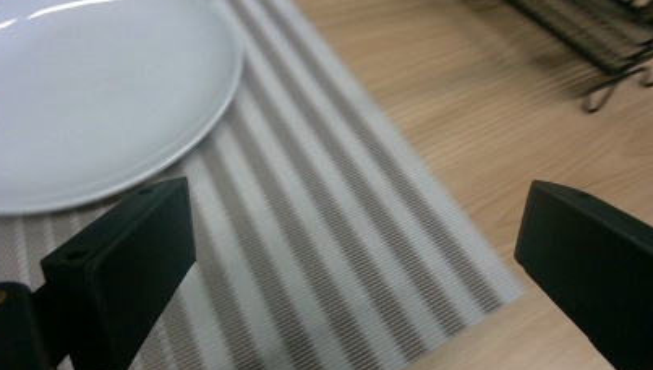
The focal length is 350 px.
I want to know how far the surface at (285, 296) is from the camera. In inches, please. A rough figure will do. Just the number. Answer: 7
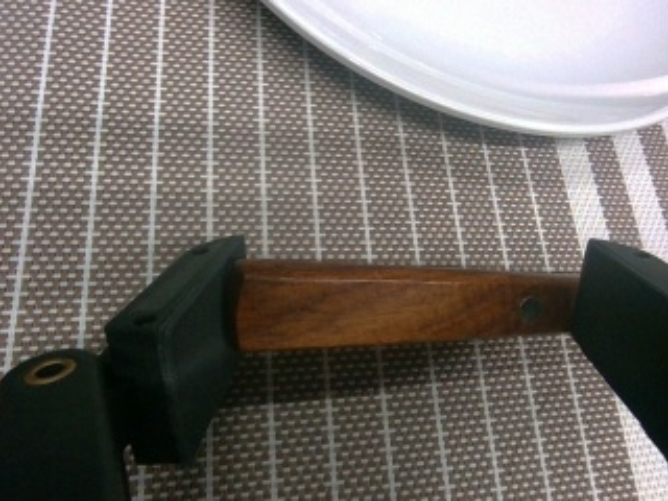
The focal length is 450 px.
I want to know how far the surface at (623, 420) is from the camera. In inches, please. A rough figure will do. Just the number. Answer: 4
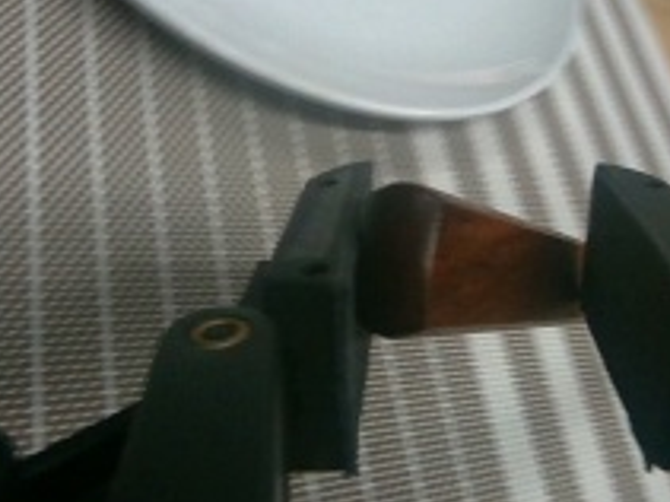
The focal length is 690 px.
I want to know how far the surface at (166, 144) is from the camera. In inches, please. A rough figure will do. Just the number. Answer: 7
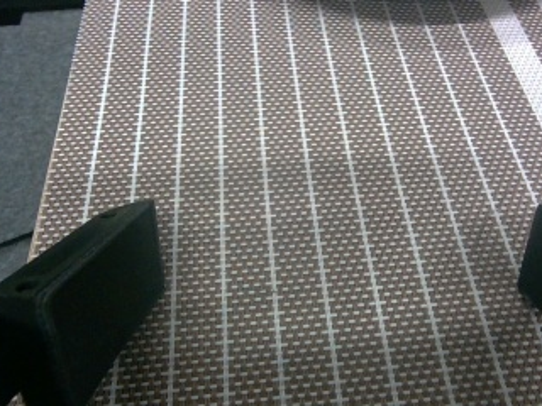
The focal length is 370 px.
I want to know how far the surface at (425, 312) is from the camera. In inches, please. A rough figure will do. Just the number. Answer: 3
